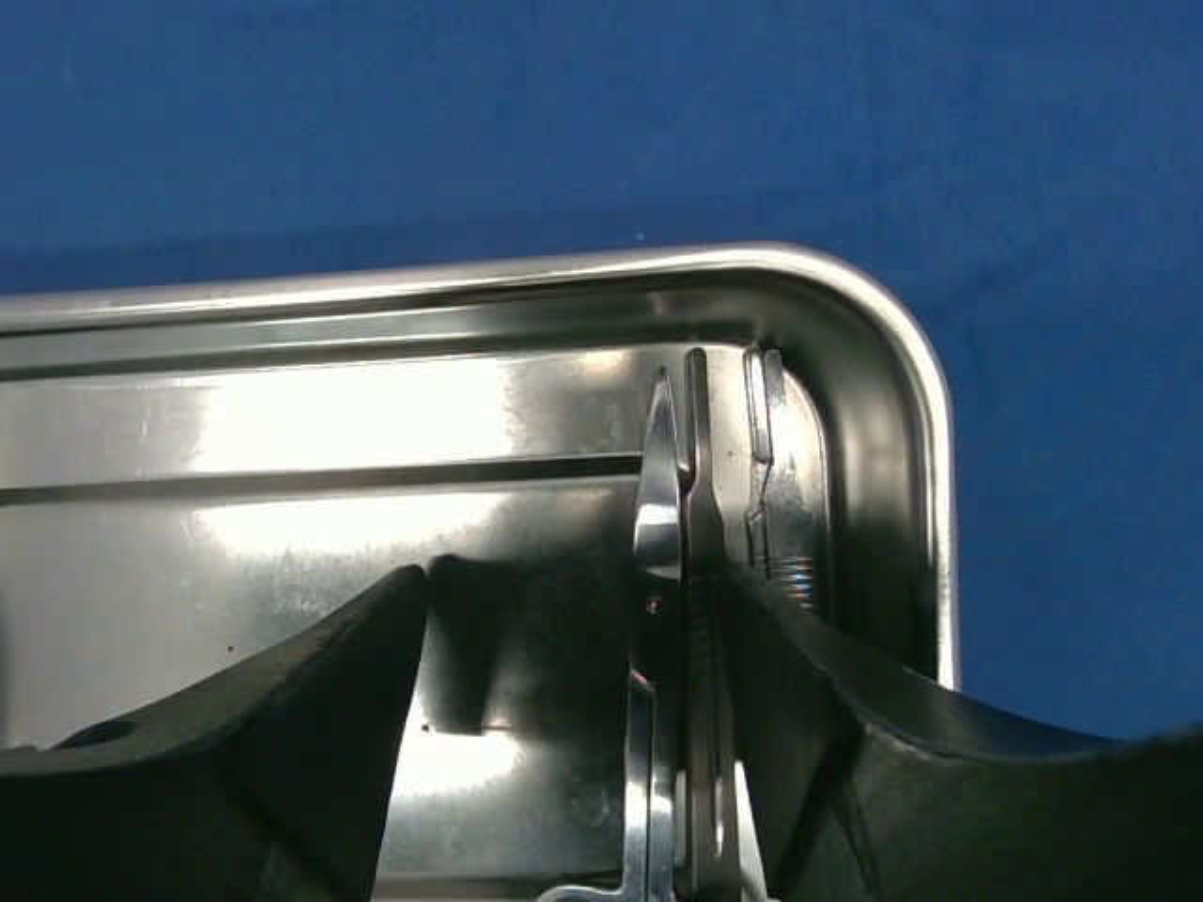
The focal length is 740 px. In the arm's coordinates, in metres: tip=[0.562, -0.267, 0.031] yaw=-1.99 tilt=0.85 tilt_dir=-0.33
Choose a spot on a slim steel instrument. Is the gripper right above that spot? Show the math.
Slim steel instrument: at (677, 564)
Where the gripper would land: (576, 574)
Error right in the picture ~ 0.021 m
Error up in the picture ~ 0.004 m
Picture right, in the arm's axes = (cos(yaw), sin(yaw)) = (cos(-1.99), sin(-1.99)) = (-0.407, -0.913)
Picture up, in the arm's axes = (-sin(yaw), cos(yaw)) = (0.913, -0.407)
Move = error right * picture right + error up * picture up = 0.021 * (-0.407, -0.913) + 0.004 * (0.913, -0.407) = (-0.005, -0.021) m
Target = tip + move = (0.562, -0.267) + (-0.005, -0.021) = (0.557, -0.288) m
Length of the move = sqrt((-0.005)**2 + (-0.021)**2) = 0.022 m
Lined up (within 0.02 m)? 0.022 >= 0.02, so no
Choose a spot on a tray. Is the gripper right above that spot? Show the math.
Tray: at (282, 470)
Where the gripper would land: (576, 574)
Error right in the picture ~ -0.063 m
Error up in the picture ~ 0.021 m
Picture right, in the arm's axes = (cos(yaw), sin(yaw)) = (cos(-1.99), sin(-1.99)) = (-0.407, -0.913)
Picture up, in the arm's axes = (-sin(yaw), cos(yaw)) = (0.913, -0.407)
Move = error right * picture right + error up * picture up = -0.063 * (-0.407, -0.913) + 0.021 * (0.913, -0.407) = (0.045, 0.049) m
Target = tip + move = (0.562, -0.267) + (0.045, 0.049) = (0.607, -0.218) m
Length of the move = sqrt(0.045**2 + 0.049**2) = 0.067 m
Lined up (within 0.02 m)? 0.067 >= 0.02, so no
